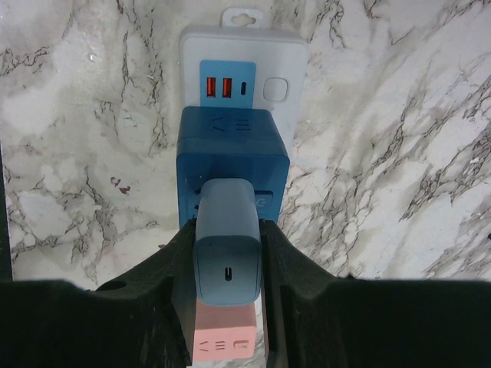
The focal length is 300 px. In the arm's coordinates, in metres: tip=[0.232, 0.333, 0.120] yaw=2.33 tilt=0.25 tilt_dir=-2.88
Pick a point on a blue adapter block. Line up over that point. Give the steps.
Blue adapter block: pixel (224, 143)
Going straight down, the gripper lands at: (236, 225)
Gap right in the picture ≈ -0.002 m
Gap up in the picture ≈ 0.028 m
Picture right, in the arm's axes = (cos(yaw), sin(yaw)) = (cos(2.33), sin(2.33)) = (-0.688, 0.725)
Picture up, in the arm's axes = (-sin(yaw), cos(yaw)) = (-0.725, -0.688)
Move = gap right · picture right + gap up · picture up = -0.002 · (-0.688, 0.725) + 0.028 · (-0.725, -0.688) = (-0.019, -0.021) m
Goal = tip + move = (0.232, 0.333) + (-0.019, -0.021) = (0.213, 0.312) m
Length of the move = √((-0.019)² + (-0.021)²) = 0.028 m
Lined up before the move (within 0.02 m)? 0.028 ≥ 0.02, so no
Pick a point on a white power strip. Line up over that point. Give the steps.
White power strip: pixel (278, 53)
Going straight down, the gripper lands at: (236, 225)
Gap right in the picture ≈ 0.035 m
Gap up in the picture ≈ 0.060 m
Picture right, in the arm's axes = (cos(yaw), sin(yaw)) = (cos(2.33), sin(2.33)) = (-0.688, 0.725)
Picture up, in the arm's axes = (-sin(yaw), cos(yaw)) = (-0.725, -0.688)
Move = gap right · picture right + gap up · picture up = 0.035 · (-0.688, 0.725) + 0.060 · (-0.725, -0.688) = (-0.068, -0.016) m
Goal = tip + move = (0.232, 0.333) + (-0.068, -0.016) = (0.164, 0.317) m
Length of the move = √((-0.068)² + (-0.016)²) = 0.070 m
Lined up before the move (within 0.02 m)? 0.070 ≥ 0.02, so no
